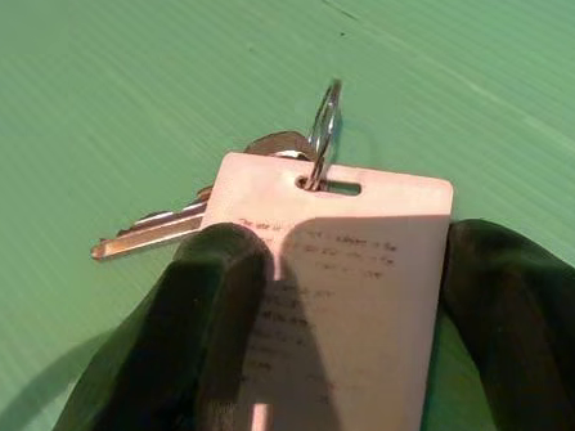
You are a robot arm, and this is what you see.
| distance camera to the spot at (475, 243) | 0.091 m. |
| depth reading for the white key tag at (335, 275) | 0.102 m. |
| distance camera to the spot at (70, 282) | 0.126 m. |
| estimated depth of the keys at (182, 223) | 0.119 m. |
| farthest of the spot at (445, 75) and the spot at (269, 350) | The spot at (445, 75). |
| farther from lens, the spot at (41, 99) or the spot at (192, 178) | The spot at (41, 99). |
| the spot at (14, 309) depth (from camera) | 0.127 m. |
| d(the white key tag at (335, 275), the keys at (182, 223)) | 0.038 m. |
